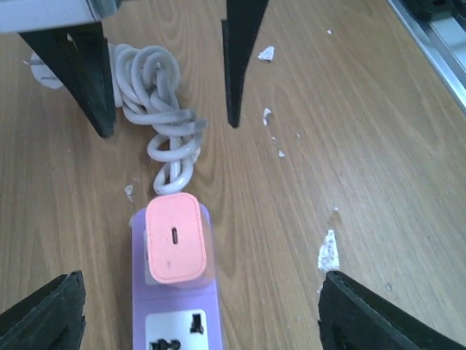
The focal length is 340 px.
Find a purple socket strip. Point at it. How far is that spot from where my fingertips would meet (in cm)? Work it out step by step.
Where the fingertips would meet: at (200, 294), depth ≈ 9.5 cm
Purple socket strip: at (158, 298), depth ≈ 19.0 cm
Ahead = object depth − fingertip depth = 19.0 − 9.5 = 9.5 cm
Right of the fingertips ≈ -2.3 cm
Down from the fingertips ≈ 3.6 cm
Distance = √(ahead² + right² + down²) = √(9.5² + (-2.3)² + 3.6²) = 10.4 cm
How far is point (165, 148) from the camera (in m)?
0.26
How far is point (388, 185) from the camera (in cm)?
23.4
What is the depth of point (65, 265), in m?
0.23
